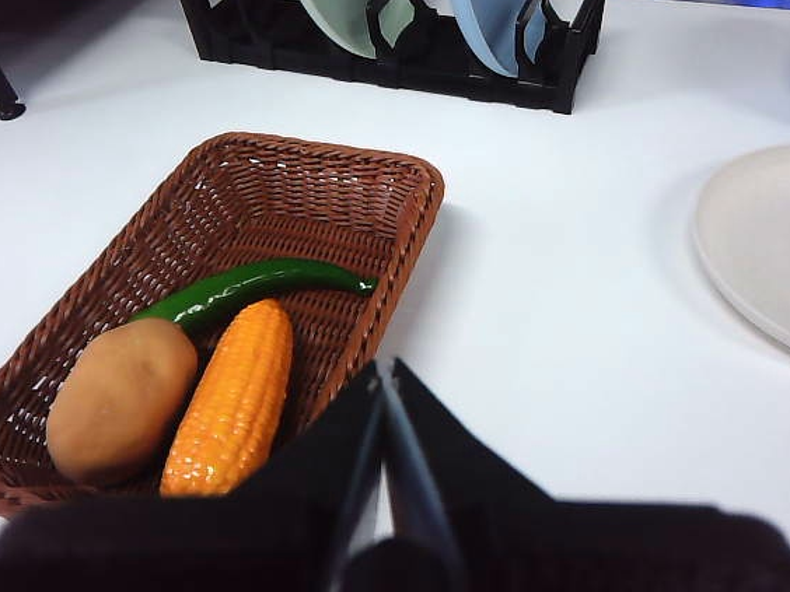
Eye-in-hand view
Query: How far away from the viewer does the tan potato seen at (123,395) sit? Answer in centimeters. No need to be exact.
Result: Roughly 32cm from the viewpoint.
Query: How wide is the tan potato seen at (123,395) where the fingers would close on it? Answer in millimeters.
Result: That'd be about 58mm.
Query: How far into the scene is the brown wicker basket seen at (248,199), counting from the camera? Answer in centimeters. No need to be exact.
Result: Looks like 50cm.
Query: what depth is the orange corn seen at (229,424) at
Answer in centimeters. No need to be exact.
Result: Roughly 32cm from the viewpoint.
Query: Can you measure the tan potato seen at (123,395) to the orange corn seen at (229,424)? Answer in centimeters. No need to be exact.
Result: The distance is about 6cm.
